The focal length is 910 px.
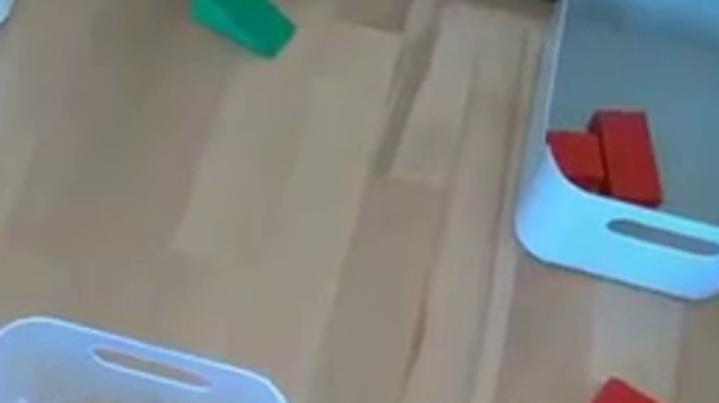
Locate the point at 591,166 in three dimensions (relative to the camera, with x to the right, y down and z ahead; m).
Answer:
(0.129, -0.018, 0.545)

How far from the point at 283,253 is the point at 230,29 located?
0.157 m

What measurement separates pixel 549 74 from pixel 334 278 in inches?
6.56

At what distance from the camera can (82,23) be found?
1.879 feet

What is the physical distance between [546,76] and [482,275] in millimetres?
122

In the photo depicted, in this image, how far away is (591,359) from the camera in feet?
1.667

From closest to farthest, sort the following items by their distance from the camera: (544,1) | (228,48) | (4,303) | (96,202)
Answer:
(4,303)
(96,202)
(228,48)
(544,1)

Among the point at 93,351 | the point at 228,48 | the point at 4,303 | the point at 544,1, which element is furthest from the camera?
the point at 544,1

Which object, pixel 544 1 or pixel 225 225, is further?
pixel 544 1

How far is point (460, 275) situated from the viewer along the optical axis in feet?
1.715

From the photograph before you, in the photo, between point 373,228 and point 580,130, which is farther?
point 580,130

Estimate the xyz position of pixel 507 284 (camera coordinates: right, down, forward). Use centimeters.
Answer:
(8.1, 4.7, 52.4)

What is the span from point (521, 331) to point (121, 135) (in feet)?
0.840

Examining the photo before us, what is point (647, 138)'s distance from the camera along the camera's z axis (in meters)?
0.569

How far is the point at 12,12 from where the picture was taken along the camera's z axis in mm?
569

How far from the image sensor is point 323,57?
0.587 m

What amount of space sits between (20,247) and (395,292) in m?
0.210

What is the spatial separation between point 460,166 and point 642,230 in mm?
114

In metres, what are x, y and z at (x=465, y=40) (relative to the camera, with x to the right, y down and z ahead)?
(0.065, -0.100, 0.610)

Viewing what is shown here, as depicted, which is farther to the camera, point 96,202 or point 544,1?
point 544,1

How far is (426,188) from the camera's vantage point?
54.8 centimetres

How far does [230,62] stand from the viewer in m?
0.574

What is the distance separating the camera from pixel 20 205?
1.644 ft
